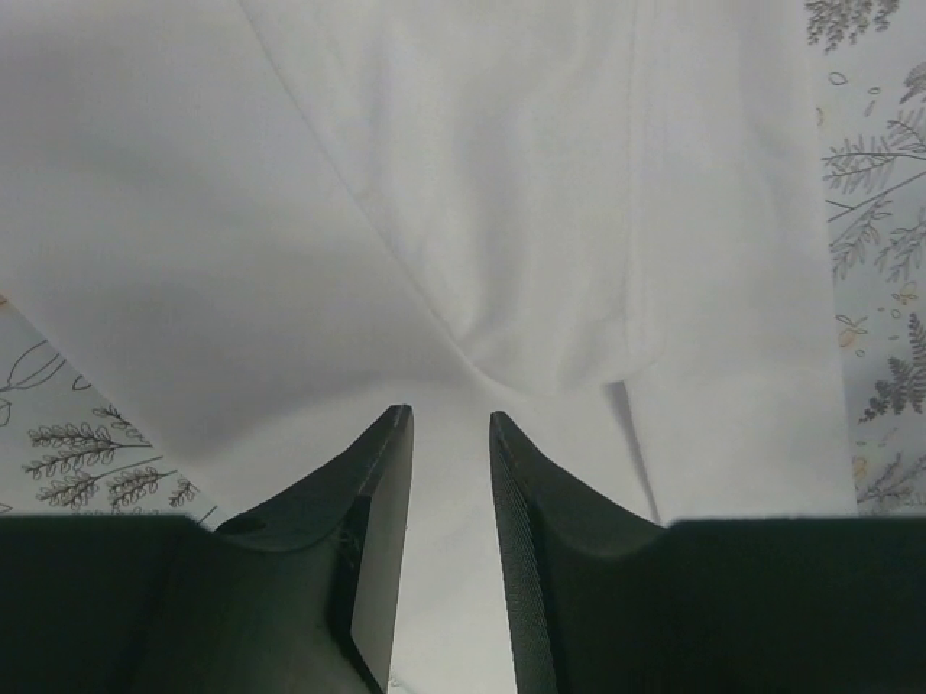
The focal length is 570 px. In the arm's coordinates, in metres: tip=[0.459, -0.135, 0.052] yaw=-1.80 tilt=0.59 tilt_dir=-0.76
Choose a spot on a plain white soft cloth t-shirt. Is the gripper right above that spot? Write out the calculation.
Plain white soft cloth t-shirt: pixel (294, 217)
Spot straight below the gripper: (411, 369)
Error right in the image ≈ -0.032 m
Error up in the image ≈ 0.049 m
Image right, in the arm's axes = (cos(yaw), sin(yaw)) = (cos(-1.80), sin(-1.80)) = (-0.227, -0.974)
Image up, in the arm's axes = (-sin(yaw), cos(yaw)) = (0.974, -0.227)
Move = error right * image right + error up * image up = -0.032 * (-0.227, -0.974) + 0.049 * (0.974, -0.227) = (0.055, 0.020) m
Goal = tip + move = (0.459, -0.135) + (0.055, 0.020) = (0.514, -0.115) m
Length of the move = sqrt(0.055^2 + 0.020^2) = 0.059 m
Lined up (within 0.02 m)? 0.059 >= 0.02, so no
